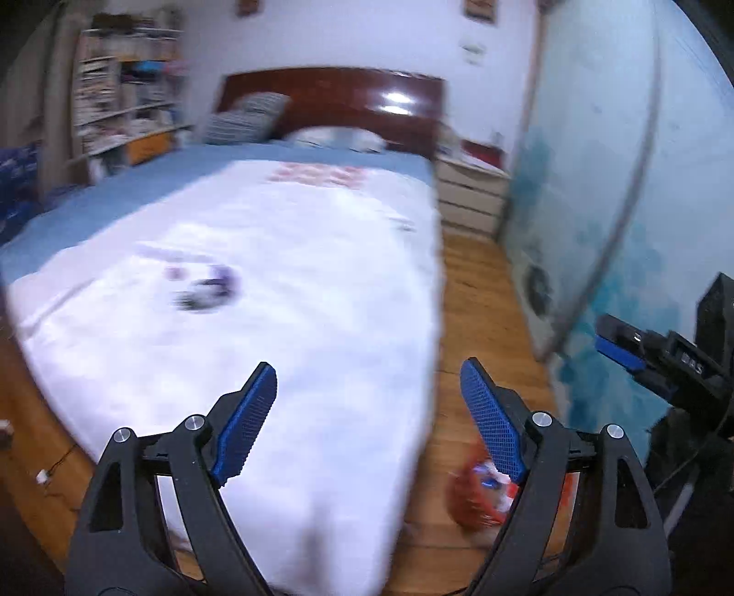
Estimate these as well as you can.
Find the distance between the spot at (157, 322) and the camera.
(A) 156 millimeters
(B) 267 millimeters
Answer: B
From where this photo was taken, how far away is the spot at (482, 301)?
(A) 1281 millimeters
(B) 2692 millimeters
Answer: A
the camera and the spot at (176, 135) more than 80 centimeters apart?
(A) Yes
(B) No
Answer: A
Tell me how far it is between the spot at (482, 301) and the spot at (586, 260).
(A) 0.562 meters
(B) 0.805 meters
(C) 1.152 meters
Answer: A
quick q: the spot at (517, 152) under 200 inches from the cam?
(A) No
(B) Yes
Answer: B
